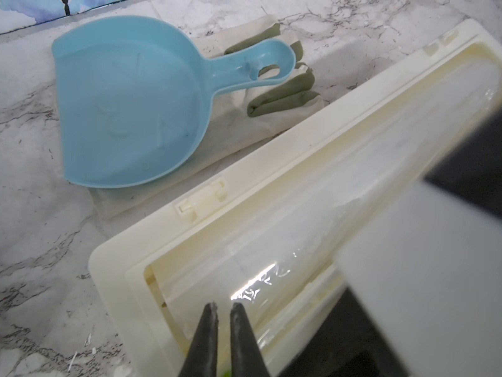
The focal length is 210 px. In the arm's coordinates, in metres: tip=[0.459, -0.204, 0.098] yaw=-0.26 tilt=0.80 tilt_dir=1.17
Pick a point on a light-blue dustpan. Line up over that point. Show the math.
Light-blue dustpan: pixel (128, 107)
Spot straight below the gripper: (206, 292)
Error right in the picture ≈ -0.075 m
Error up in the picture ≈ 0.147 m
Picture right, in the arm's axes = (cos(yaw), sin(yaw)) = (cos(-0.26), sin(-0.26)) = (0.966, -0.257)
Picture up, in the arm's axes = (-sin(yaw), cos(yaw)) = (0.257, 0.966)
Move = error right × picture right + error up × picture up = -0.075 × (0.966, -0.257) + 0.147 × (0.257, 0.966) = (-0.035, 0.161) m
New position = tip + move = (0.459, -0.204) + (-0.035, 0.161) = (0.424, -0.043) m
Length of the move = √((-0.035)² + 0.161²) = 0.165 m
Lined up already (within 0.02 m)? 0.165 ≥ 0.02, so no
